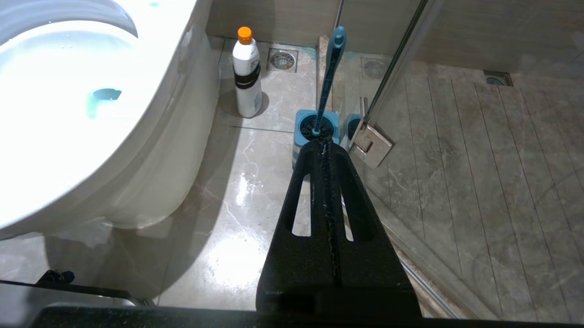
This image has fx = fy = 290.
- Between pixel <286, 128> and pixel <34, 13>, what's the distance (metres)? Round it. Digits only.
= 0.60
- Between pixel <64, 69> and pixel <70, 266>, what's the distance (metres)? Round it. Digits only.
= 0.44
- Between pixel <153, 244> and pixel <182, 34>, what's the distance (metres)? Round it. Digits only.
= 0.49
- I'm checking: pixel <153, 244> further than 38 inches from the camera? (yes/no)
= No
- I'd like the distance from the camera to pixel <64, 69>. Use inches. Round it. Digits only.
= 23
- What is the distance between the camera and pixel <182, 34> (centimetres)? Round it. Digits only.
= 47
